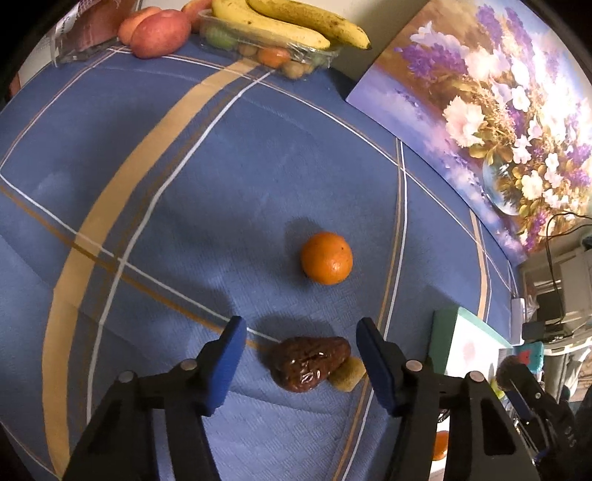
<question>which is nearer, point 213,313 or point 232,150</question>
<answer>Point 213,313 sits closer.</answer>
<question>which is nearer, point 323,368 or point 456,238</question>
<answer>Point 323,368 sits closer.</answer>
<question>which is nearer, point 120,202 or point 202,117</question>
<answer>Point 120,202 sits closer.</answer>
